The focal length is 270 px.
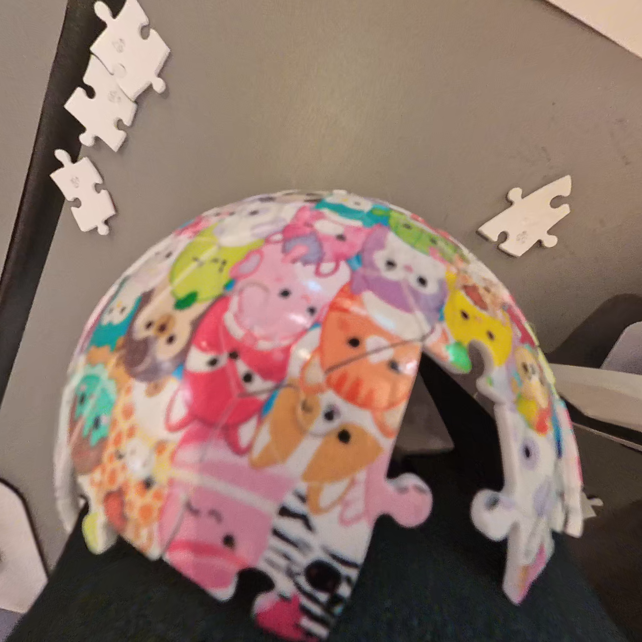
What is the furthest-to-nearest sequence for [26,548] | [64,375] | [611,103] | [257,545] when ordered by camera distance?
1. [26,548]
2. [64,375]
3. [611,103]
4. [257,545]

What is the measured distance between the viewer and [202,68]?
124 mm

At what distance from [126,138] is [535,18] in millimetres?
188

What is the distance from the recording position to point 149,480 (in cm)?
3.9

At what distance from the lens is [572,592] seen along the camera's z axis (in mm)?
43

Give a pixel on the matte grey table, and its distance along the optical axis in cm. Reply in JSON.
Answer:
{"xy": [347, 104], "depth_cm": 12.3}

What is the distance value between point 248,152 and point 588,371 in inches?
6.86

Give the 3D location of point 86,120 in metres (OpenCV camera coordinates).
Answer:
(-0.115, -0.099, 0.133)

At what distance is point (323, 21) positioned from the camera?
0.114 metres

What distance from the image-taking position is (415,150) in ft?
0.413

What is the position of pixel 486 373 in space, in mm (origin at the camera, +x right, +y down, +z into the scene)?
(28, 9, 45)

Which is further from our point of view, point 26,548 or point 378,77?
point 26,548

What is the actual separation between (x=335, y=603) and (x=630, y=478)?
0.246 metres

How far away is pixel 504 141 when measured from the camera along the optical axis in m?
0.121

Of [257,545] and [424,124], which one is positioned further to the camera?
[424,124]

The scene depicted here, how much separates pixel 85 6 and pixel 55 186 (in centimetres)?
8.3

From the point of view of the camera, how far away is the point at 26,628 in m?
0.040

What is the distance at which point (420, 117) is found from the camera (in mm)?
122
